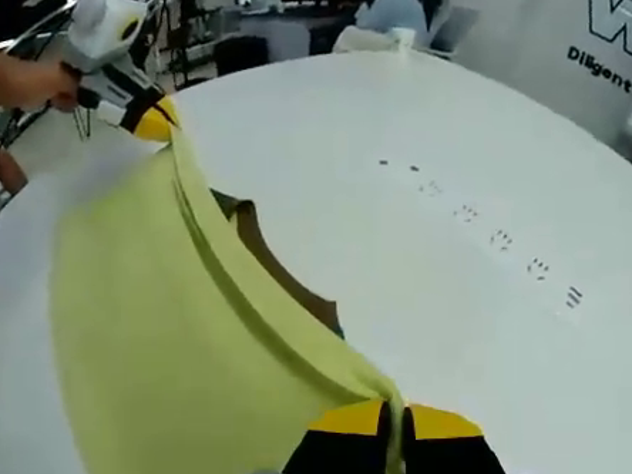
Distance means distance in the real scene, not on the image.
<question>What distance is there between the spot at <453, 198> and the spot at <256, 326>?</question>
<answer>Estimated: 21.4 cm.</answer>
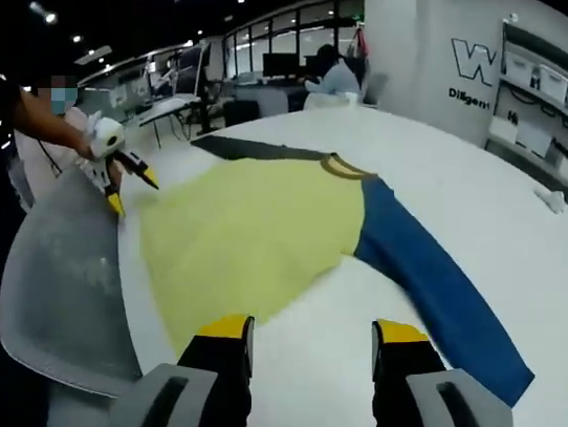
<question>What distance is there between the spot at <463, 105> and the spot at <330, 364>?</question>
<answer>Estimated: 270.5 cm.</answer>
